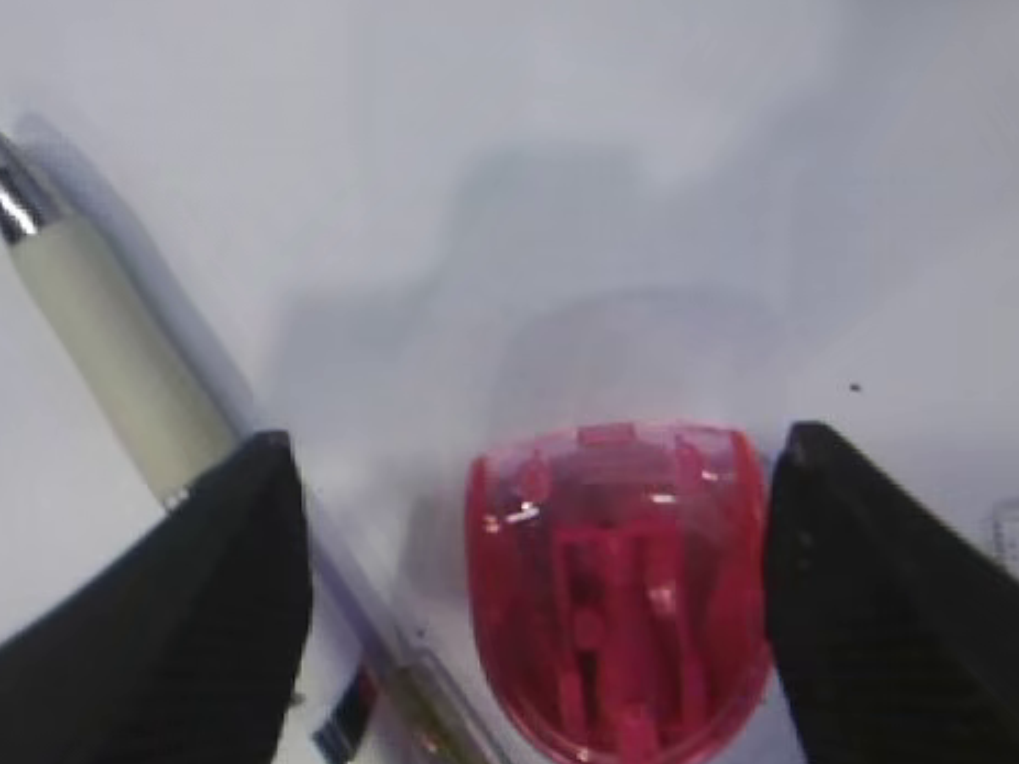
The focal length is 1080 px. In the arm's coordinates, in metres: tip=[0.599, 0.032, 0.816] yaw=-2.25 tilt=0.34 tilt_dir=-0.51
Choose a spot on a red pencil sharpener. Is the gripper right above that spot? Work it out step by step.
Red pencil sharpener: pixel (619, 617)
Where the gripper would land: (535, 404)
Offset right in the image ≈ 0.011 m
Offset up in the image ≈ -0.022 m
Image right, in the arm's axes = (cos(yaw), sin(yaw)) = (cos(-2.25), sin(-2.25)) = (-0.628, -0.778)
Image up, in the arm's axes = (-sin(yaw), cos(yaw)) = (0.778, -0.628)
Move = offset right * image right + offset up * image up = 0.011 * (-0.628, -0.778) + (-0.022) * (0.778, -0.628) = (-0.024, 0.005) m
Goal = tip + move = (0.599, 0.032) + (-0.024, 0.005) = (0.575, 0.037) m
Length of the move = sqrt((-0.024)^2 + 0.005^2) = 0.025 m
Lined up (within 0.02 m)? 0.025 >= 0.02, so no
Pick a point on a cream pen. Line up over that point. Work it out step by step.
Cream pen: pixel (106, 329)
Where the gripper would land: (535, 404)
Offset right in the image ≈ -0.054 m
Offset up in the image ≈ 0.011 m
Image right, in the arm's axes = (cos(yaw), sin(yaw)) = (cos(-2.25), sin(-2.25)) = (-0.628, -0.778)
Image up, in the arm's axes = (-sin(yaw), cos(yaw)) = (0.778, -0.628)
Move = offset right * image right + offset up * image up = -0.054 * (-0.628, -0.778) + 0.011 * (0.778, -0.628) = (0.042, 0.035) m
Goal = tip + move = (0.599, 0.032) + (0.042, 0.035) = (0.641, 0.067) m
Length of the move = sqrt(0.042^2 + 0.035^2) = 0.055 m
Lined up before the move (within 0.02 m)? 0.055 >= 0.02, so no
